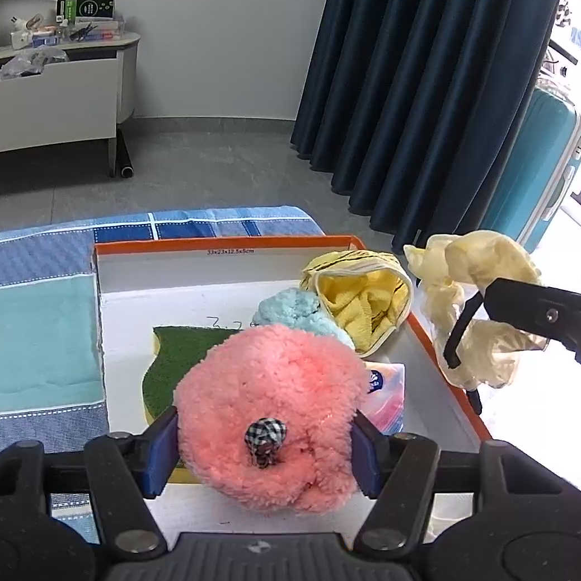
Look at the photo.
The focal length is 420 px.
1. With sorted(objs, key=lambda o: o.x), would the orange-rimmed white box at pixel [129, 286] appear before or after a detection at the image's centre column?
Before.
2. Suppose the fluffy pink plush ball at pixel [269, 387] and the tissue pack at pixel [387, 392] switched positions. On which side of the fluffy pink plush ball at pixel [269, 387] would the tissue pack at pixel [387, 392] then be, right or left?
Left.
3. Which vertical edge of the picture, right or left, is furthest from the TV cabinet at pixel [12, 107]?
Right.
